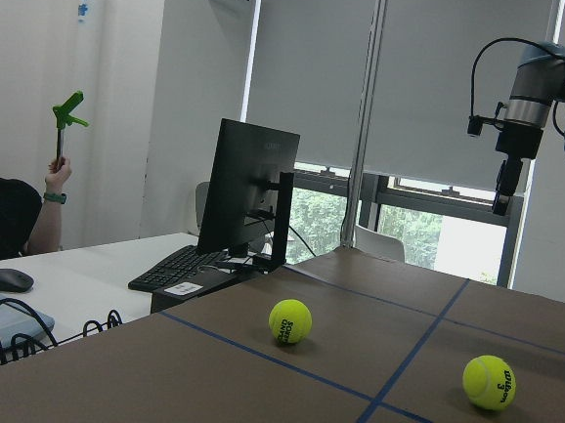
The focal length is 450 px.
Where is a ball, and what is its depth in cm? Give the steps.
Pixel: (490, 384)
Opposite edges: (462, 382), (515, 382)
Size in the image = 515 - 462 = 53 px
True size ≈ 6.7 cm
Depth = focal length * true size / size in the image = 450 * 6.7 / 53 = 56.9 cm
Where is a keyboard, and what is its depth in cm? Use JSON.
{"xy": [179, 266], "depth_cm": 130.2}
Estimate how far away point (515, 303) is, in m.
1.124
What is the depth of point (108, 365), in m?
0.584
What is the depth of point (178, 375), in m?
0.587
